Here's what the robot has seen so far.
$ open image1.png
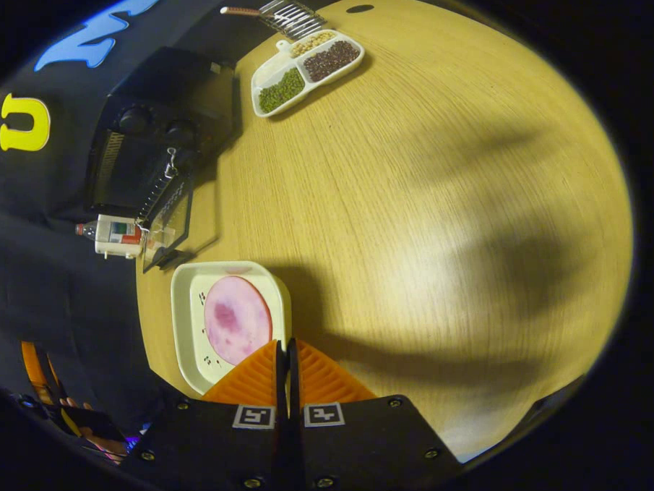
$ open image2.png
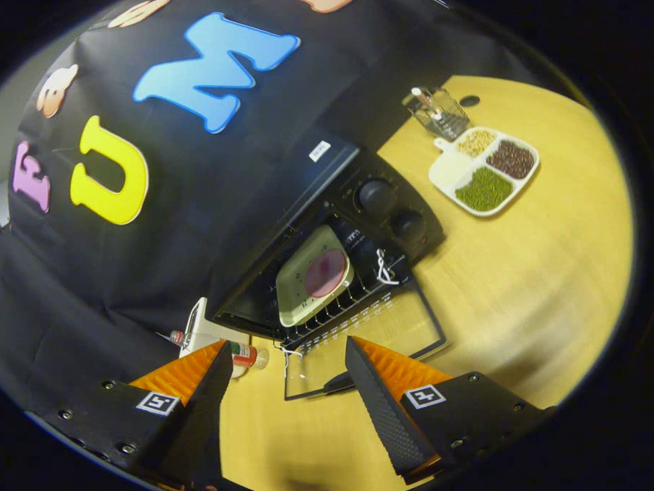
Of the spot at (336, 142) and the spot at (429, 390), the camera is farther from the spot at (336, 142).
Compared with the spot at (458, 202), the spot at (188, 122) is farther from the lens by 9 centimeters.
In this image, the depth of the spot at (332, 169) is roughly 20 centimeters.
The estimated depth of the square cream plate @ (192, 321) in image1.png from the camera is 20 centimeters.
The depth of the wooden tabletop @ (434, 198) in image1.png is 13 centimeters.
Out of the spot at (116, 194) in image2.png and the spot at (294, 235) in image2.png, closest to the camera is the spot at (294, 235) in image2.png.
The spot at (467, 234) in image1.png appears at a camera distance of 12 centimeters.
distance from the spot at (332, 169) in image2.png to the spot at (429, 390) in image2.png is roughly 20 centimeters
